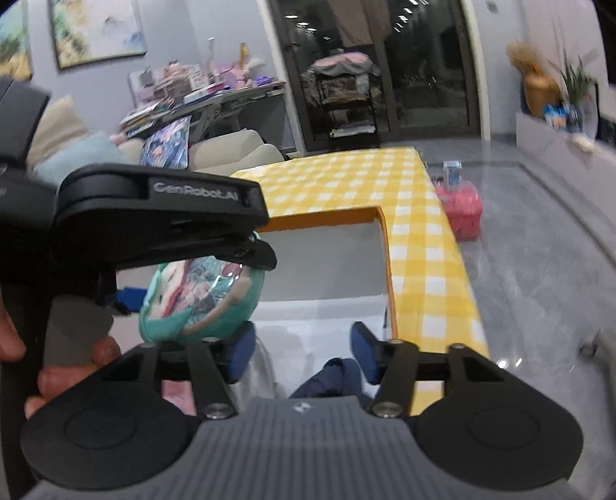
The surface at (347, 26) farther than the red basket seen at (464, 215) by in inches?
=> 35.6
